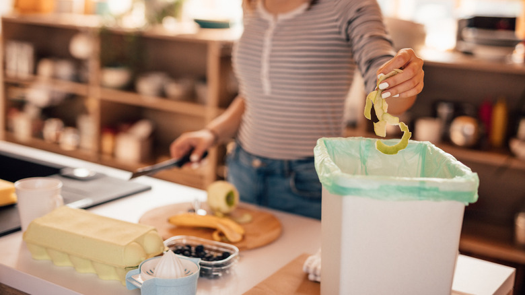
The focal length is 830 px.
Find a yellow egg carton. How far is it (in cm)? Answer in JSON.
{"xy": [91, 242], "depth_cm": 138.8}
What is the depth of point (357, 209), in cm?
117.2
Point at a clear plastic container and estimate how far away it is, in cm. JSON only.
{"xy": [211, 250], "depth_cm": 144.4}
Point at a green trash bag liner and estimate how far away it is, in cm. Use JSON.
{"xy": [393, 171], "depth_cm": 135.1}
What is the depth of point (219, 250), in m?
1.441
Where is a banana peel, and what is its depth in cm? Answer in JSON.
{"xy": [211, 223], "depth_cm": 158.9}
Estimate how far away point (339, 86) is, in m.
1.845
